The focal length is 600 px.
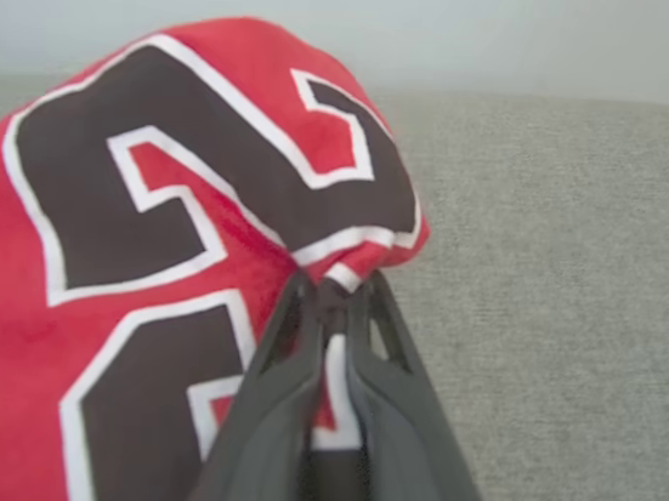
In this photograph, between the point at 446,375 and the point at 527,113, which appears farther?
the point at 527,113

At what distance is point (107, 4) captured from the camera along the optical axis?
0.38 metres

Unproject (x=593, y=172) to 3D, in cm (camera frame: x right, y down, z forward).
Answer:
(11.1, -3.4, 25.1)

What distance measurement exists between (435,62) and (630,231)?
0.22m

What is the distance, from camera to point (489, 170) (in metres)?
0.24

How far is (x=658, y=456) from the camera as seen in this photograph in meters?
0.16

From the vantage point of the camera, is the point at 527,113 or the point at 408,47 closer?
the point at 527,113

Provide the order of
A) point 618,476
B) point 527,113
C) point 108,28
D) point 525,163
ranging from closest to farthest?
point 618,476
point 525,163
point 527,113
point 108,28

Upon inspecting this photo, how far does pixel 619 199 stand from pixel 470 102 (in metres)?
0.09

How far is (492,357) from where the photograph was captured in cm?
18.0

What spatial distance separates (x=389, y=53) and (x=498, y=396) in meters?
0.29

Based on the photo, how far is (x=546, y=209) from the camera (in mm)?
231

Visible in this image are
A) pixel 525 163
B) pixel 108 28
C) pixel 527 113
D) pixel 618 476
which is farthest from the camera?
pixel 108 28

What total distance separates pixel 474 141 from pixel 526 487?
6.08 inches

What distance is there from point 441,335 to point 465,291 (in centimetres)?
2.1

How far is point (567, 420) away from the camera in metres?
0.17

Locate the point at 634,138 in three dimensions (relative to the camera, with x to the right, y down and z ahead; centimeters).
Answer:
(14.4, -5.4, 27.8)

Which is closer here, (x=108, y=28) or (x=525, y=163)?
(x=525, y=163)

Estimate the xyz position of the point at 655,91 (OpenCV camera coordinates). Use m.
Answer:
(0.229, -0.114, 0.415)

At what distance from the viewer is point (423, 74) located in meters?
0.41

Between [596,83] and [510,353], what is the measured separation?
305 mm

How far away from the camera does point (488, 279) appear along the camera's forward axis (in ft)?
0.66

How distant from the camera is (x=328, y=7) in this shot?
1.241 ft
